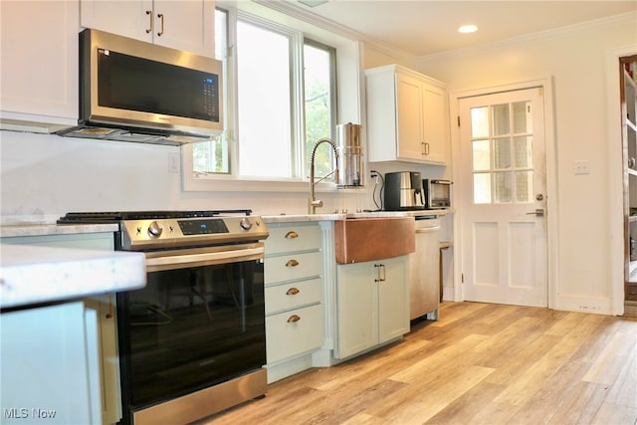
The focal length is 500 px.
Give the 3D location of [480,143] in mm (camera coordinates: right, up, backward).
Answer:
(1518, 645, -4648)

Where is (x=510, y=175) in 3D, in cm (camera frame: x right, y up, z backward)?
(173, 33, -447)

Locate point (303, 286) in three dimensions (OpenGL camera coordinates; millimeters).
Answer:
(-84, -400, -2691)

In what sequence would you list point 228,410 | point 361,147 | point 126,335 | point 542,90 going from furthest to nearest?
point 542,90 > point 361,147 > point 228,410 > point 126,335

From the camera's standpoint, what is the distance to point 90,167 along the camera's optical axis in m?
2.40

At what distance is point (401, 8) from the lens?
3.62 meters

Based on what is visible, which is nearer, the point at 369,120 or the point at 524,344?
the point at 524,344

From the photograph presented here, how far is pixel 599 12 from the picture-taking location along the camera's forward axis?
151 inches

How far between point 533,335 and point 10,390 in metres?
3.44

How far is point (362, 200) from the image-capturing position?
4199 millimetres

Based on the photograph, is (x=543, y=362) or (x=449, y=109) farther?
(x=449, y=109)

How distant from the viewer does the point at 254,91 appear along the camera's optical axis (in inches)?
137

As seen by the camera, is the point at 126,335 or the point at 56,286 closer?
the point at 56,286

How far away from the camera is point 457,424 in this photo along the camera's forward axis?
2.05m

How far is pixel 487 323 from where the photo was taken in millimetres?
3770

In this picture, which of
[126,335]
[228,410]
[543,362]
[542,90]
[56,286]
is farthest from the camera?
[542,90]

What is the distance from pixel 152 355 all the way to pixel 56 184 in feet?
3.09

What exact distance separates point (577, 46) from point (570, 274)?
1.91 m

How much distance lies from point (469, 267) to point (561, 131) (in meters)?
1.45

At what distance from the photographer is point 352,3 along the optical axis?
3.51 m

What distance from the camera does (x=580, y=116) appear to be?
4117 millimetres

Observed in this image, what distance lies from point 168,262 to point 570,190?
3516mm

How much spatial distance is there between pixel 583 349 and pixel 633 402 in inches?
33.8
